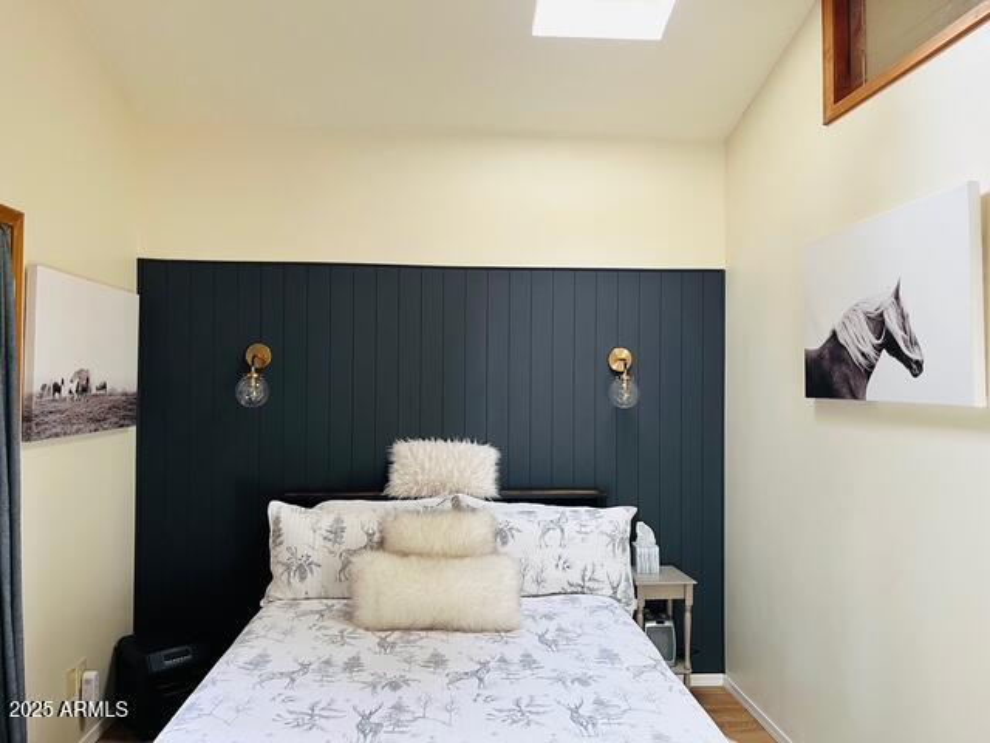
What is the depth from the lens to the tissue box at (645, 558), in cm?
326.2
